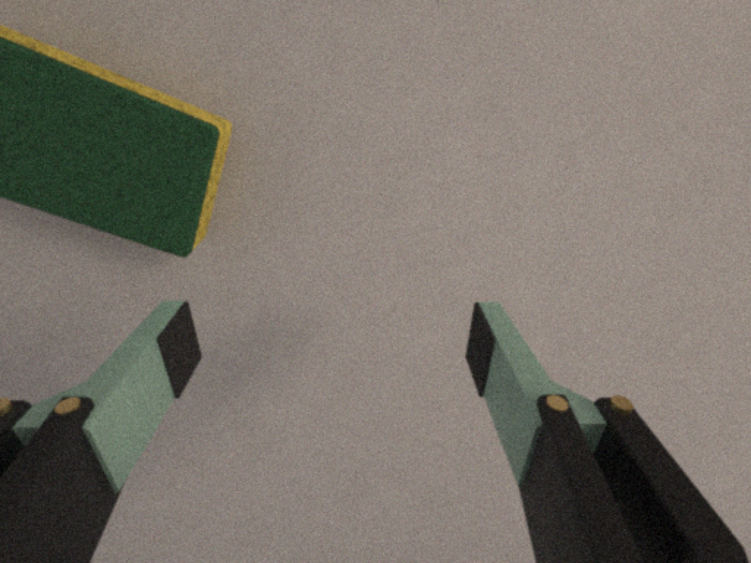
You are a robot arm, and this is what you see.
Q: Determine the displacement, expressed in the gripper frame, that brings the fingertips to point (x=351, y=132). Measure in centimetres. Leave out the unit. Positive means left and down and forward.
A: (-0.6, -5.5, 7.1)
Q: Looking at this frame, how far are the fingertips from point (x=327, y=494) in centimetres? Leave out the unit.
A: 21.2
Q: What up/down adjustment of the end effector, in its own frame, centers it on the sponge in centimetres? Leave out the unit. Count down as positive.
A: -5.4
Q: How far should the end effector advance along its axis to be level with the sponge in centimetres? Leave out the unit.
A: 4.4
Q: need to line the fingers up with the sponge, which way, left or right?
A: left
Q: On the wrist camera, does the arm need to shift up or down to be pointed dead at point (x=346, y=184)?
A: up
